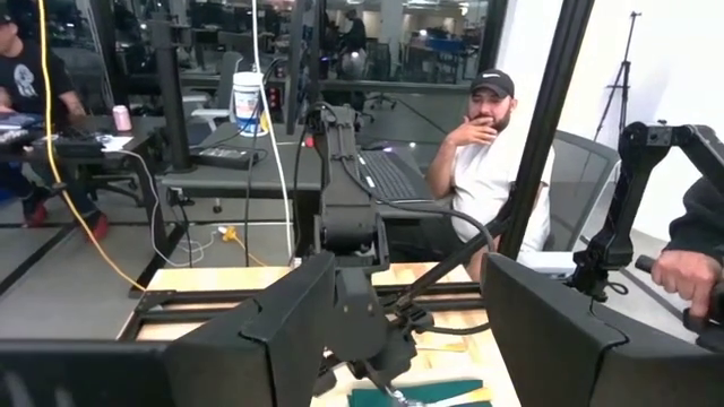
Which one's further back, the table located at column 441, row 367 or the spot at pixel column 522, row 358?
table located at column 441, row 367
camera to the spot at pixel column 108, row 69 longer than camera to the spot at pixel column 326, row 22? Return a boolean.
false
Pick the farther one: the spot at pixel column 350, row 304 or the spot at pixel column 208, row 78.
spot at pixel column 208, row 78
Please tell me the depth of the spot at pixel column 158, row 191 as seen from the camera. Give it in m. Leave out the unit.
1.94
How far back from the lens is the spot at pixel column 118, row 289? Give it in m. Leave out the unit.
1.91
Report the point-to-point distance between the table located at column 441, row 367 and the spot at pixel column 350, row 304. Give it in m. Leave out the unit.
0.37
